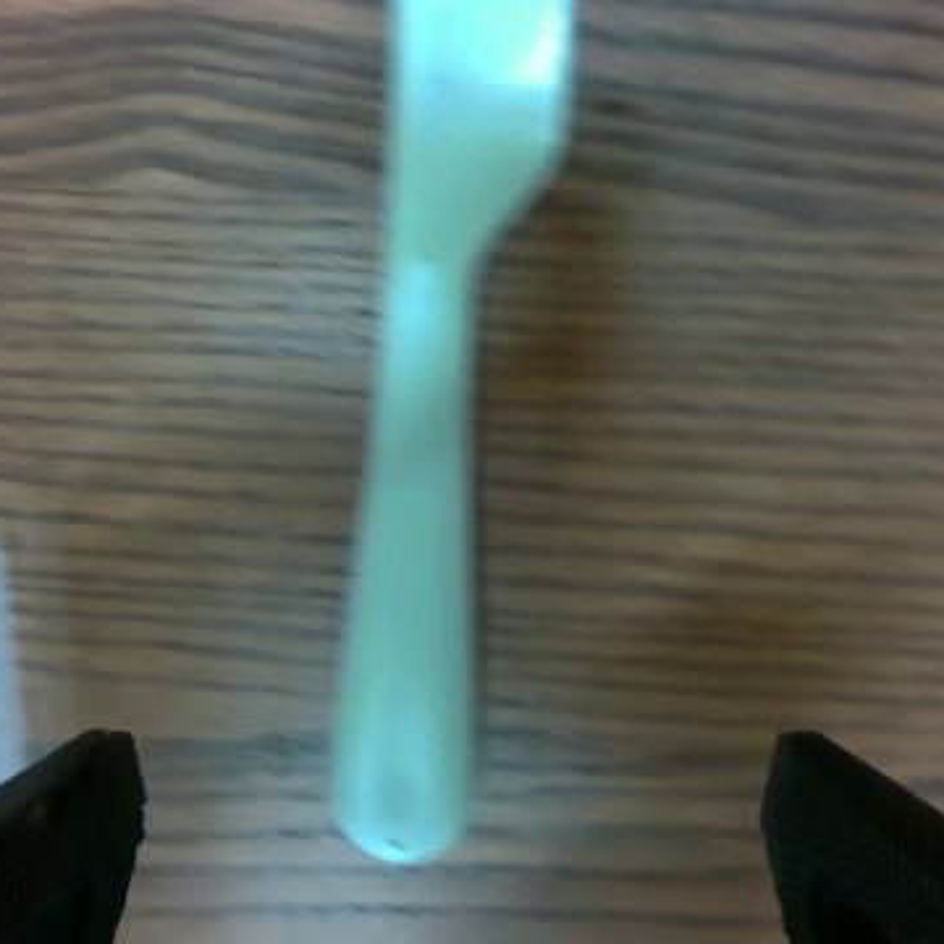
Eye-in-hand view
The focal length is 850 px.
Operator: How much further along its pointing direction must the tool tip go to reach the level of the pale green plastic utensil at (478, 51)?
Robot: Approx. 4.9 centimetres
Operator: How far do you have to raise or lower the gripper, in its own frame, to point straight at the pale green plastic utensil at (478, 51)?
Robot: 7.5 centimetres up
